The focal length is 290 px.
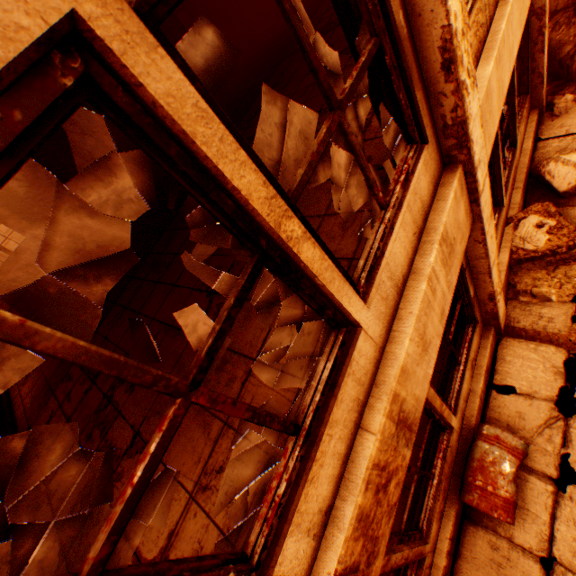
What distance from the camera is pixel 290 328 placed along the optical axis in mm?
2529

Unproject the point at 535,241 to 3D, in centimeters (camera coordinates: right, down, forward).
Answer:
(409, -76, 475)

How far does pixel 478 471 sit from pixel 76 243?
1308cm

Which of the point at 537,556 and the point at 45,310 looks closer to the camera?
the point at 537,556

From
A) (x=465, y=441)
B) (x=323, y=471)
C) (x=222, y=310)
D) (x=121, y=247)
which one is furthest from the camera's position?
(x=121, y=247)

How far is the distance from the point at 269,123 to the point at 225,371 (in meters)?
4.93

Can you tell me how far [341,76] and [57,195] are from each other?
8.24m

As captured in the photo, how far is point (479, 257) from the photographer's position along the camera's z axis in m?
3.20

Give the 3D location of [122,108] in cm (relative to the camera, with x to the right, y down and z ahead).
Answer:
(-42, -46, 73)

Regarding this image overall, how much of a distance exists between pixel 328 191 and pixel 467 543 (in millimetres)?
4642

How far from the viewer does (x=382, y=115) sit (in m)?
2.25

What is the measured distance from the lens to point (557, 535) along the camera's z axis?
3.24m

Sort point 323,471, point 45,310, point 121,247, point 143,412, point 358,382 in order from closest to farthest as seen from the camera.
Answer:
point 323,471 → point 358,382 → point 143,412 → point 121,247 → point 45,310

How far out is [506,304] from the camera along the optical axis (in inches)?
193

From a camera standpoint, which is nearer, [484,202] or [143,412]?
[484,202]

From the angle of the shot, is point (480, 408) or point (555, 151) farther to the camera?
point (555, 151)

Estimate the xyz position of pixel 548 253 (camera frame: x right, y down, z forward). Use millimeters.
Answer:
(4212, -560, 4656)

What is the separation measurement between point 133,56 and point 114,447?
141 inches

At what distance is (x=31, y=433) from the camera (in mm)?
4371

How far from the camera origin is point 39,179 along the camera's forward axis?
788cm

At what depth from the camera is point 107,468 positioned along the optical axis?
294cm

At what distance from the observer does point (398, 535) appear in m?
2.67

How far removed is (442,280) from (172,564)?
2.27m
